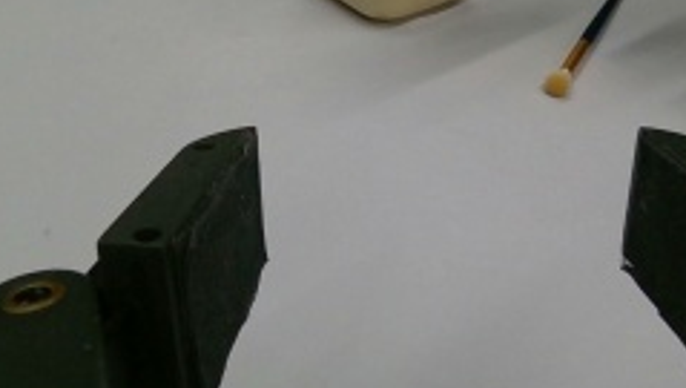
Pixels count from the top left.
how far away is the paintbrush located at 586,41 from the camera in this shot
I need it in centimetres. 33
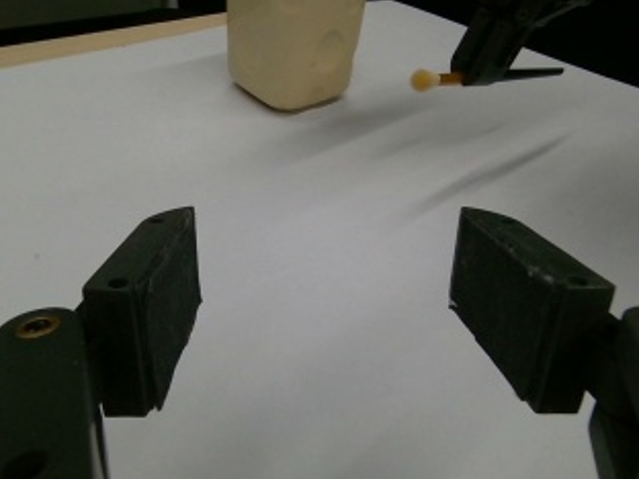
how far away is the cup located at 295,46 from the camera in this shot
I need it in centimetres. 30
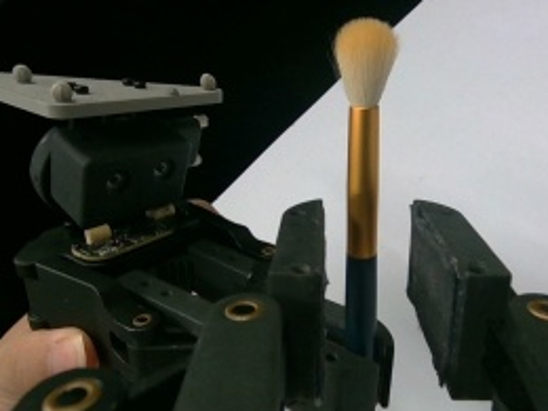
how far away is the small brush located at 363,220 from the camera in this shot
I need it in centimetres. 9
